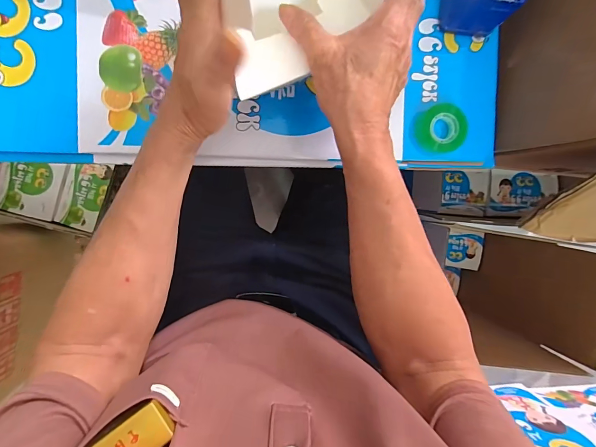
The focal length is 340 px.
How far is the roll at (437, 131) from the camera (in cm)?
39.8
